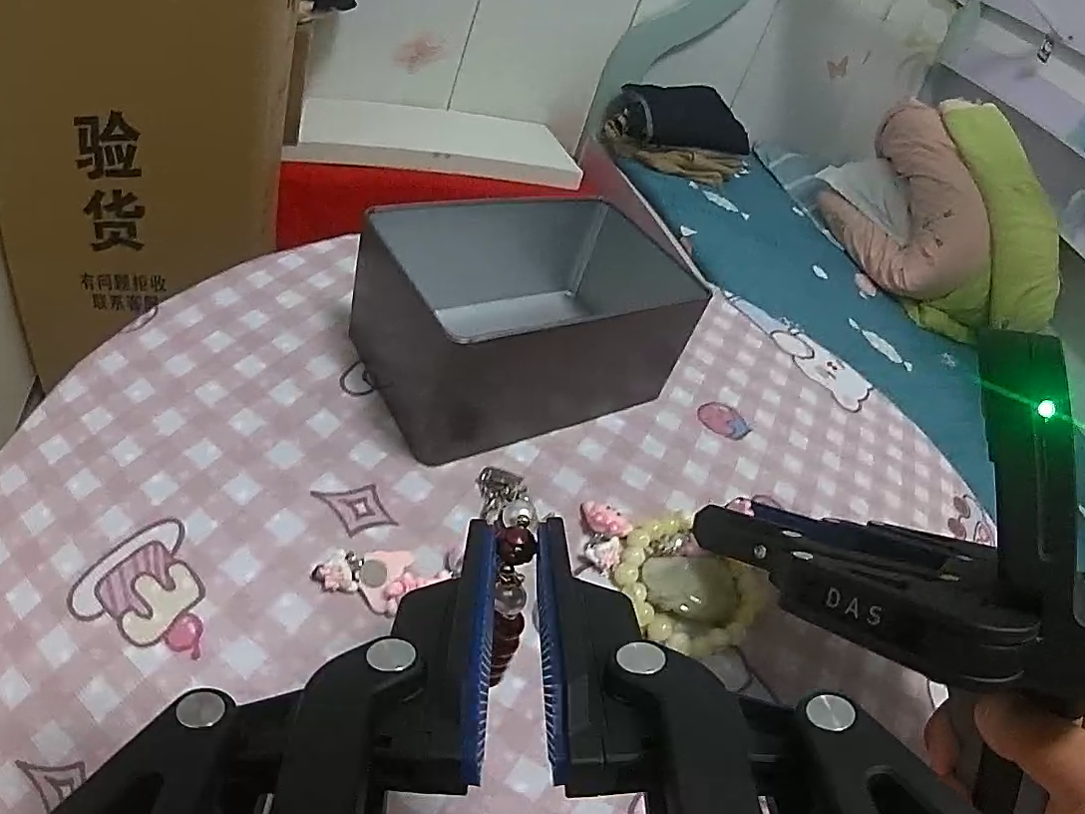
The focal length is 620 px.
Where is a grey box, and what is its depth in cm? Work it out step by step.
Pixel: (487, 274)
Opposite edges: (495, 200), (563, 426)
Apparent span = √((563 - 495)² + (426 - 200)²) = 236 px
Actual span ≈ 11.6 cm
Distance = focal length × actual span / apparent span = 620 × 11.6 / 236 = 30.5 cm
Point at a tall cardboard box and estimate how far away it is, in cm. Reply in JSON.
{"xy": [132, 63], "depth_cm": 58.8}
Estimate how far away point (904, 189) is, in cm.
131.0
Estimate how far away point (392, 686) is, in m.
0.07
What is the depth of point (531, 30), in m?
1.36
